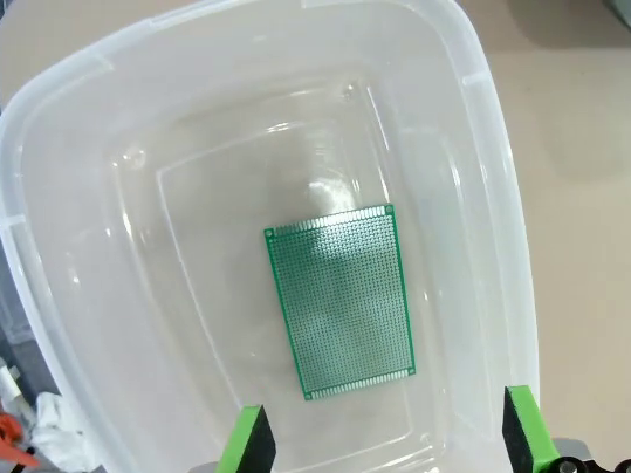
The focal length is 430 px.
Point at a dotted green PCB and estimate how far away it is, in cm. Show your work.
Position in the image: (340, 303)
Opposite edges: (284, 316), (405, 289)
Size in pixels = √((405 − 284)² + (316 − 289)²) = 124 px
Physical size ≈ 8.1 cm
Distance from the camera = focal length × physical size ÷ size in pixels = 430 × 8.1 ÷ 124 = 28.1 cm
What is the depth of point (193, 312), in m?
0.260
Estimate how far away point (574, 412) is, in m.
0.342
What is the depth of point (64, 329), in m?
0.161
